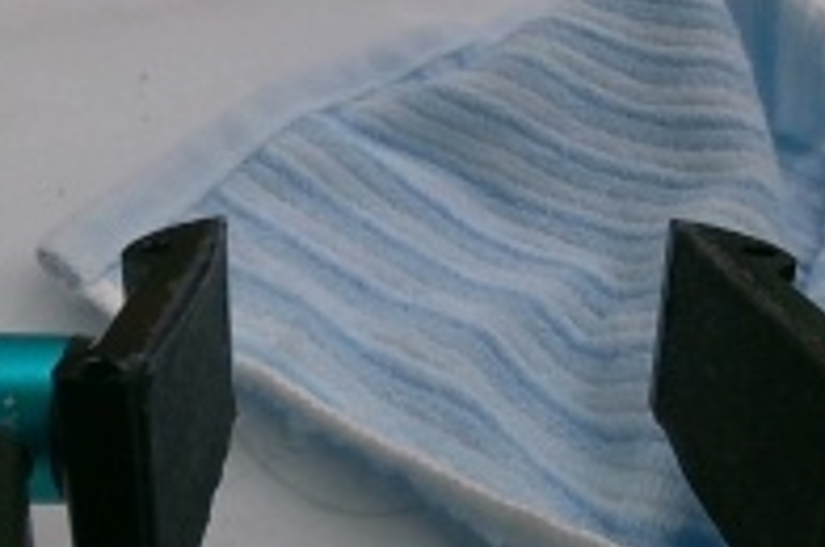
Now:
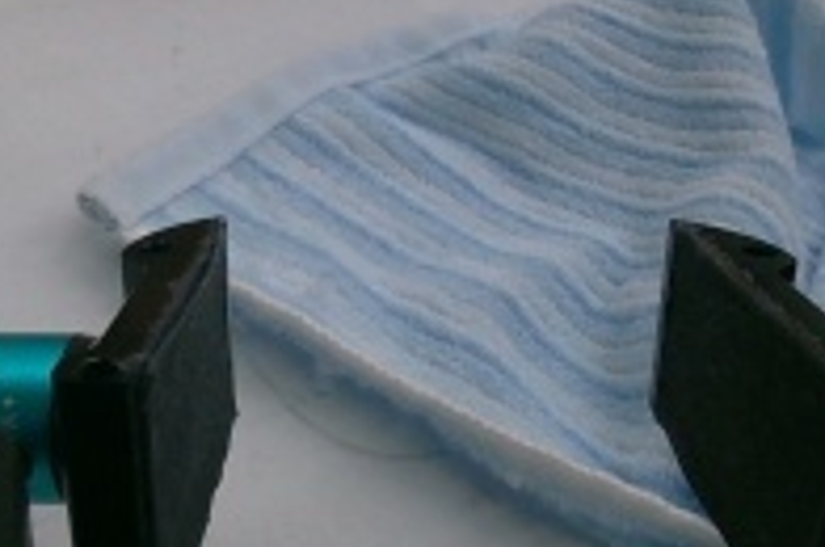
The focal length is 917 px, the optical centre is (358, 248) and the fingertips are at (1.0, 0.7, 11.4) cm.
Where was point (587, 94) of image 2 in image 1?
[567, 113]
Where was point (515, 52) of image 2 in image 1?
[493, 71]
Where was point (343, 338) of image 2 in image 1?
[314, 394]
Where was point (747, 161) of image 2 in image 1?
[731, 183]
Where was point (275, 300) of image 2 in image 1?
[245, 355]
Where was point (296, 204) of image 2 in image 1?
[268, 243]
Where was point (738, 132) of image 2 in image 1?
[722, 152]
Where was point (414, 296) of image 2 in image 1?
[390, 340]
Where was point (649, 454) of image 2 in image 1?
[635, 502]
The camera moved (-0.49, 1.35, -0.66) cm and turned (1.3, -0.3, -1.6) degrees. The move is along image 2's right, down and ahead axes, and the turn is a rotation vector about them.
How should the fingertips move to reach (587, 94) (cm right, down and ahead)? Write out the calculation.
Same point in image 1: (567, 113)
Lens distortion: small
Corrected for the turn = (567, 113) rotated by (-1.3, 0.3, 1.6) degrees = (575, 140)
Disparity in y = 140 − 94 = 46 px
Pixels from centre = 140 − 248 = -108 px
Depth = (focal length × move down − pixels from centre × move ahead) / disparity = (917 × 1.35 − (-108) × (-0.66)) / 46 = (1237.95 − 71.28) / 46 = 1166.67 / 46 = 25.4 cm
Right of the camera = (x − centre x) × depth / focal length = (587 − 358) × 25.4 / 917 = 6.3 cm
Down from the camera = (y − centre y) × depth / focal length = (94 − 248) × 25.4 / 917 = -4.3 cm
From the fingertips = (right, down, depth) − fingertips = (6.3, -4.3, 25.4) − (1.0, 0.7, 11.4) = (5.3, -5.0, 14.0) cm
Between the fingers? no
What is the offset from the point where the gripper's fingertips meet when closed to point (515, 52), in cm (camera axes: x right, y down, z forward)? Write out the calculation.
Same point in image 1: (493, 71)
Lens distortion: small
Corrected for the turn = (493, 71) rotated by (-1.3, 0.3, 1.6) degrees = (502, 96)
Disparity in y = 96 − 52 = 44 px
Pixels from centre = 96 − 248 = -152 px
Depth = (focal length × move down − pixels from centre × move ahead) / disparity = (917 × 1.35 − (-152) × (-0.66)) / 44 = (1237.95 − 100.32) / 44 = 1137.63 / 44 = 25.9 cm
Right of the camera = (x − centre x) × depth / focal length = (515 − 358) × 25.9 / 917 = 4.4 cm
Down from the camera = (y − centre y) × depth / focal length = (52 − 248) × 25.9 / 917 = -5.5 cm
From the fingertips = (right, down, depth) − fingertips = (4.4, -5.5, 25.9) − (1.0, 0.7, 11.4) = (3.4, -6.2, 14.5) cm
Between the fingers? no
